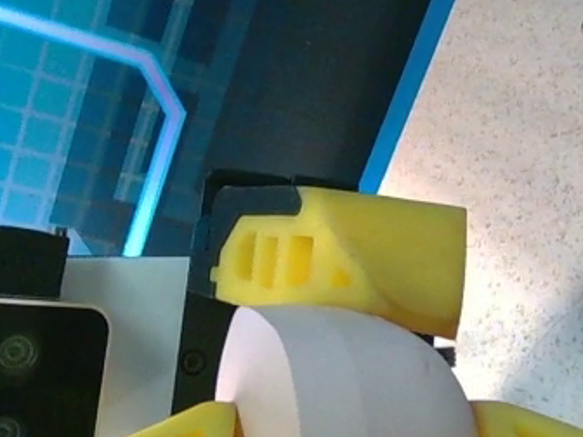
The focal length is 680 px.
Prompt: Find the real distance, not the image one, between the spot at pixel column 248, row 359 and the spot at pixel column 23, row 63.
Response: 24.0 inches.

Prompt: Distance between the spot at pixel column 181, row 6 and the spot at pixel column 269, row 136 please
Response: 6.2 inches.

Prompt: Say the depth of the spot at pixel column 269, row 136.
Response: 28.2 inches.

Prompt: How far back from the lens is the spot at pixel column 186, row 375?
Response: 7.0 inches.

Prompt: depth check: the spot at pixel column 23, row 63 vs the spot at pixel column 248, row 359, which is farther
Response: The spot at pixel column 23, row 63.

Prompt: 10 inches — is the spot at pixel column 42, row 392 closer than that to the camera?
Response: Yep.

